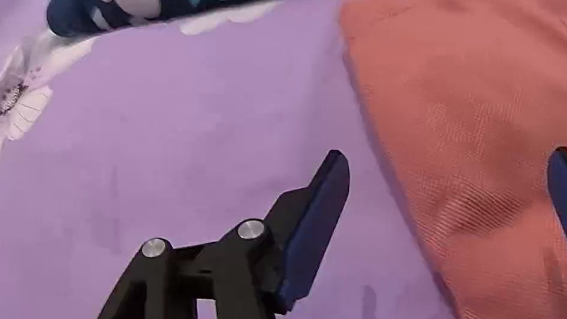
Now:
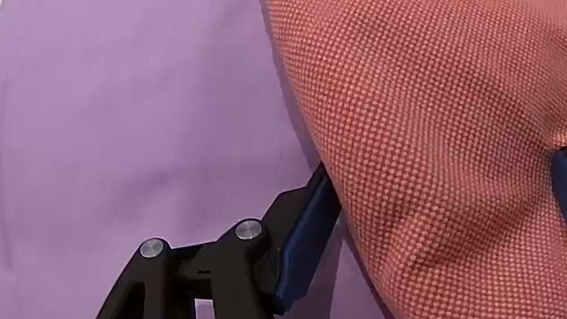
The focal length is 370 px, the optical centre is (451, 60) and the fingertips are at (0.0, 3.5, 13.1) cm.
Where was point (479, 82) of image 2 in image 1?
[501, 119]
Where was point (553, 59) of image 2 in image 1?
[551, 106]
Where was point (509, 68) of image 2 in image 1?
[523, 109]
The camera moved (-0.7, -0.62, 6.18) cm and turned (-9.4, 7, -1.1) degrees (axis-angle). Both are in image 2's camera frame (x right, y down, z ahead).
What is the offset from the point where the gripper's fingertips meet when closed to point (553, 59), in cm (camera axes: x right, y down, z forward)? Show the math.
Same point in image 1: (551, 106)
Lens distortion: small
Corrected for the turn = (551, 106) rotated by (9.4, -7, 1.1) degrees = (503, 46)
Disparity in x = 503 - 553 = -50 px
Pixels from centre = 503 - 451 = 52 px
Depth = (focal length * move right - pixels from centre * move ahead) / disparity = (370 * (-0.7) - 52 * 6.18) / (-50) = (-259 - 321.36) / (-50) = -580.36 / (-50) = 11.6 cm
Right of the camera = (x - centre x) * depth / focal length = (553 - 451) * 11.6 / 370 = 3.2 cm
Down from the camera = (y - centre y) * depth / focal length = (59 - 60) * 11.6 / 370 = 0.0 cm
Offset = (right, down, depth) - fingertips = (3.2, 0.0, 11.6) - (0.0, 3.5, 13.1) = (3.2, -3.5, -1.5) cm
Between the fingers? no
